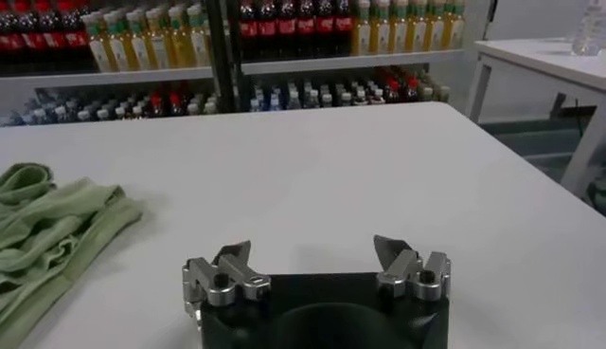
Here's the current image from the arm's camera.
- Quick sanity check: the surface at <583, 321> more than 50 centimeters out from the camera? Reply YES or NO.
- NO
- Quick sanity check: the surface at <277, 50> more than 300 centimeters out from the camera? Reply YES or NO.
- NO
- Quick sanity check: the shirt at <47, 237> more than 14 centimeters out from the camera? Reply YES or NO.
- YES
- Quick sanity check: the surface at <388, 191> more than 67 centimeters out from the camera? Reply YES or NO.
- NO
